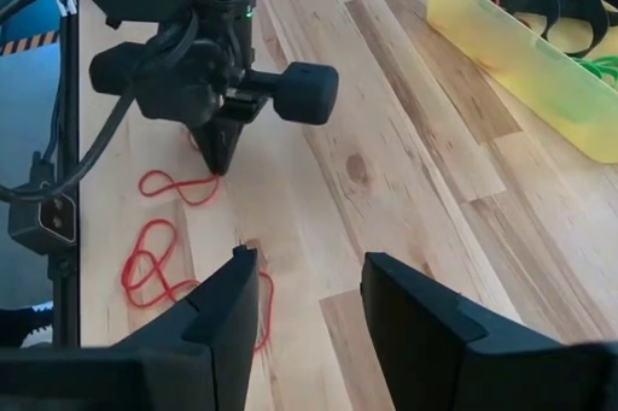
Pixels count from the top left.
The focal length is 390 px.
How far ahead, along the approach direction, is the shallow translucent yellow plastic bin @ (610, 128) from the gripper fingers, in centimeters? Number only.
19.7
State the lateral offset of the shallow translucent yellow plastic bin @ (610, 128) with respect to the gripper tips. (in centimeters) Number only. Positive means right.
23.9
